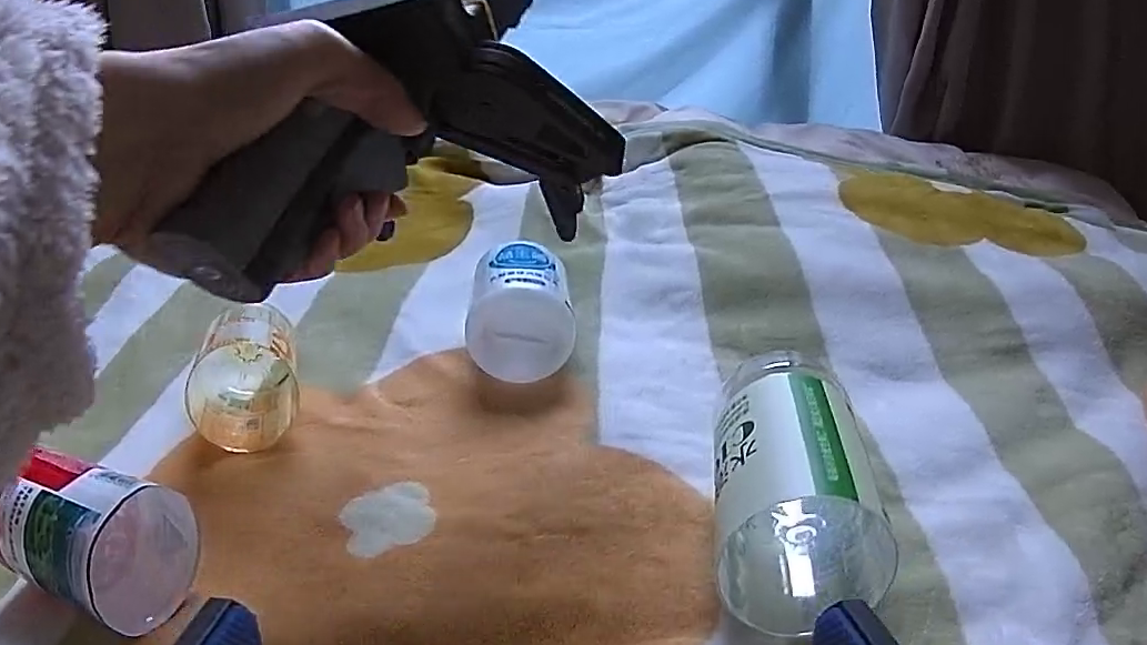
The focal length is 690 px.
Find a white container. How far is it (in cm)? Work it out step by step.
Location: (520, 333)
Edge pixels: (510, 382), (537, 244)
Apparent span = sqrt((537 - 510)**2 + (382 - 244)**2) = 141 px
Real span ~ 7.7 cm
Distance from the camera = focal length * real span / apparent span = 690 * 7.7 / 141 = 37.7 cm
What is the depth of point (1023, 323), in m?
0.37
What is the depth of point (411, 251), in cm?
52.2
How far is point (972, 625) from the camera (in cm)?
20.9
